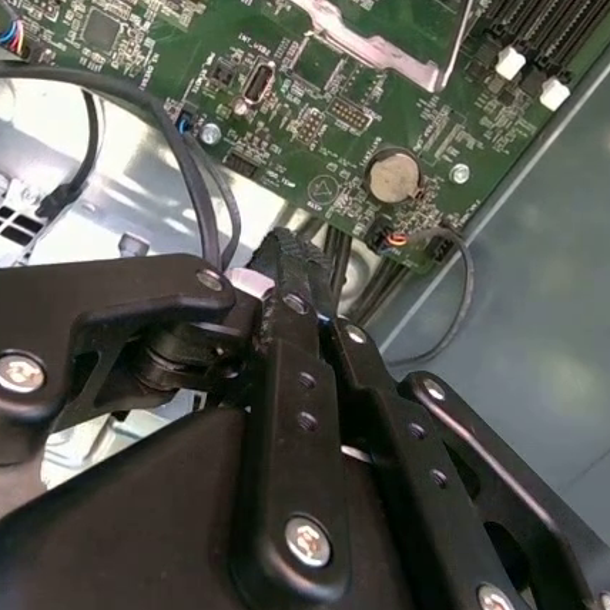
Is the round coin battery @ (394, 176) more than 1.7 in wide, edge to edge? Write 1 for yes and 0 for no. 0
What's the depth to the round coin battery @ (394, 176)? 22.1 cm
